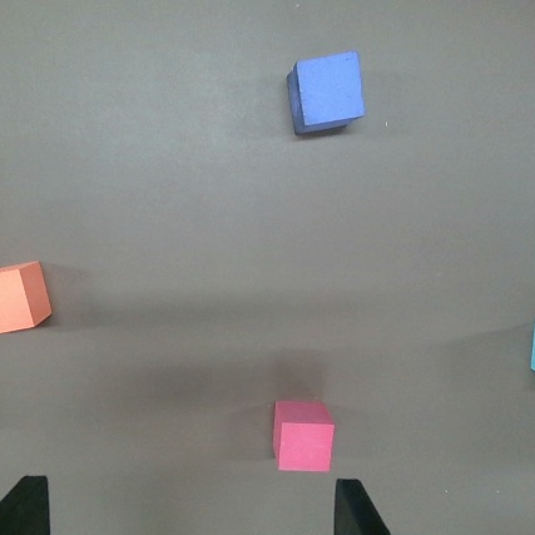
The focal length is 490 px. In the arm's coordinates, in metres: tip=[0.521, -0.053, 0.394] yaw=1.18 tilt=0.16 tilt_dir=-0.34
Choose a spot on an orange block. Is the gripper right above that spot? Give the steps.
Orange block: pixel (8, 297)
Where the gripper would land: (211, 273)
Gap right in the image ≈ -0.206 m
Gap up in the image ≈ -0.008 m
Image right, in the arm's axes = (cos(yaw), sin(yaw)) = (cos(1.18), sin(1.18)) = (0.381, 0.925)
Image up, in the arm's axes = (-sin(yaw), cos(yaw)) = (-0.925, 0.381)
Move = gap right × image right + gap up × image up = -0.206 × (0.381, 0.925) + (-0.008) × (-0.925, 0.381) = (-0.071, -0.194) m
Goal = tip + move = (0.521, -0.053) + (-0.071, -0.194) = (0.450, -0.247) m
Distance to move = √((-0.071)² + (-0.194)²) = 0.207 m
Lined up (within 0.02 m)? 0.207 ≥ 0.02, so no
